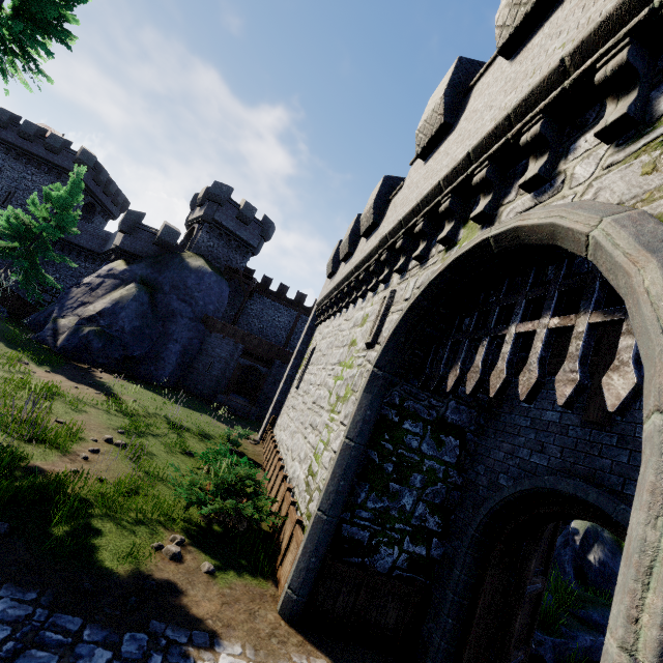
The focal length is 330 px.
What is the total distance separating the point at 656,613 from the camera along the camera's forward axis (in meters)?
1.52

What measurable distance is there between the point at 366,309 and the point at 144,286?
19848mm

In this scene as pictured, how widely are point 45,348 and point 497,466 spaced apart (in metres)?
23.6

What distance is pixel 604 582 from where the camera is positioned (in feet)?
41.7

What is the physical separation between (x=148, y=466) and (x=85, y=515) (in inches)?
131

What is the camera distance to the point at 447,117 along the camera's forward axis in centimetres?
749

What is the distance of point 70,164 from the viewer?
34.1 meters

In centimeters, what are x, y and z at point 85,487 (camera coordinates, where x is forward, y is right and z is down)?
(709, -526, 334)

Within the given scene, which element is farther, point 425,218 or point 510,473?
point 425,218

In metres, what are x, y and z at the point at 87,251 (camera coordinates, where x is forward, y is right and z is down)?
(35.12, -25.85, -8.51)

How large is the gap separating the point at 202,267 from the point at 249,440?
52.8 feet

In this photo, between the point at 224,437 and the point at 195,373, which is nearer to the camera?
the point at 224,437

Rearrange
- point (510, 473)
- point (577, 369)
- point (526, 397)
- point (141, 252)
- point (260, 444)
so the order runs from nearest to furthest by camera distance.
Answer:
point (577, 369)
point (526, 397)
point (510, 473)
point (260, 444)
point (141, 252)

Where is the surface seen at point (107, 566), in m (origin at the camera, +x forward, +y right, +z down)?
(5.19, -3.51, 3.67)

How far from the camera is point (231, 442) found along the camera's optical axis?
1434 cm

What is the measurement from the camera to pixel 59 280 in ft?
114

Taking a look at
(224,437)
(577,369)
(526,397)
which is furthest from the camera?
(224,437)

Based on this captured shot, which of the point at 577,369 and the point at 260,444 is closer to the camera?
the point at 577,369

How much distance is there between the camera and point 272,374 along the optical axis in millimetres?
26047

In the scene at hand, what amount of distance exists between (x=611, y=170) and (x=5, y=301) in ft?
111

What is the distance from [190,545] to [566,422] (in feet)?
23.9

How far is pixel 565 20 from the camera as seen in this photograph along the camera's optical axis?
446cm

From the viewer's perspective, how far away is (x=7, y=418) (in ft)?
27.6
